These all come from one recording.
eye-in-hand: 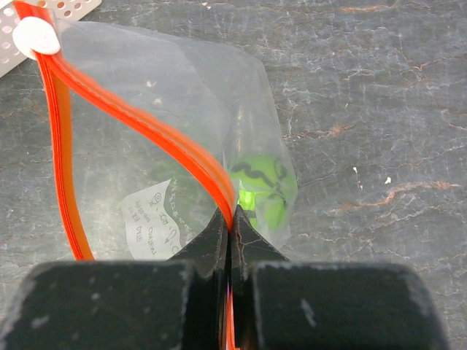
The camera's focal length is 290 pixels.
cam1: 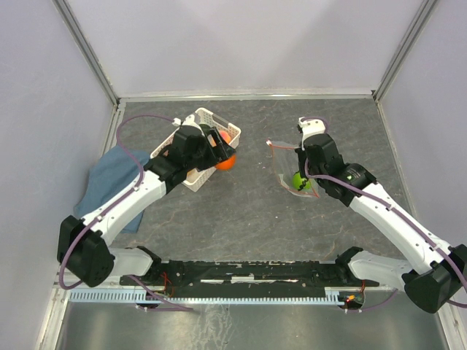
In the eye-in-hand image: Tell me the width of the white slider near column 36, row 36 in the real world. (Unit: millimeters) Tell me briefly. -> Probably around 16 mm.
